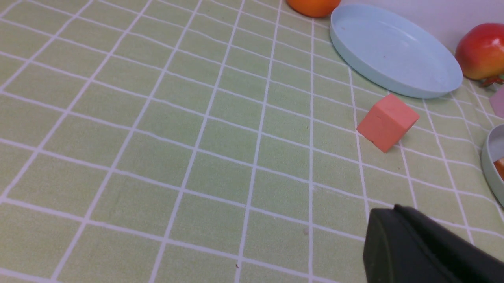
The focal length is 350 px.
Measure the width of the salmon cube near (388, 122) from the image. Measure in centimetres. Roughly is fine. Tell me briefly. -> Edge to edge, the salmon cube near (388, 122) spans 4 cm.
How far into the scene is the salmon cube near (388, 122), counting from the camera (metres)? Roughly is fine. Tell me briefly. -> The range from the camera to the salmon cube near (388, 122) is 0.31 m.
